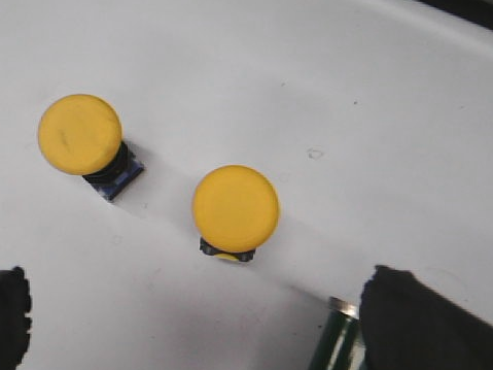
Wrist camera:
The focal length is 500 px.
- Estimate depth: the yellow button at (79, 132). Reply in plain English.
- Relative to the camera, the yellow button at (79, 132) sits at a depth of 227 mm.
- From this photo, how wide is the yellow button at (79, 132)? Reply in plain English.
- The true width of the yellow button at (79, 132) is 37 mm.
